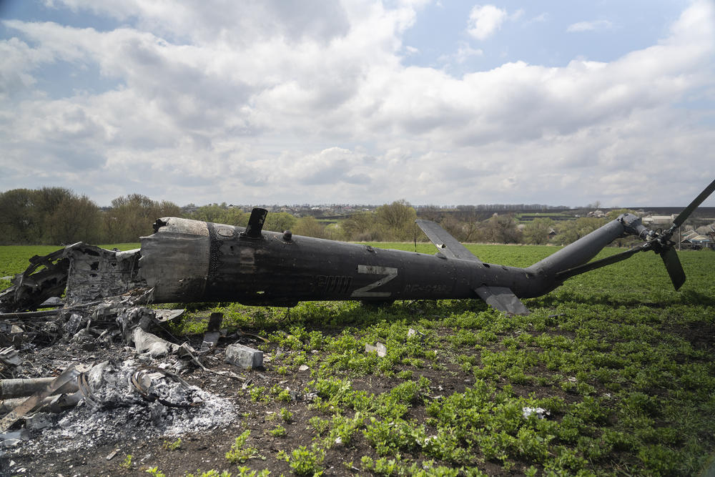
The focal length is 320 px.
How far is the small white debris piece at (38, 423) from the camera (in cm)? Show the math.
Endpoints: (25, 427), (52, 420)
Actual size: about 33.4 cm
Size in the image = sqrt((52 - 25)^2 + (427 - 420)^2) = 28 px
Distance from the camera = focal length * actual size / size in the image = 320 * 33.4 / 28 = 381.7 cm
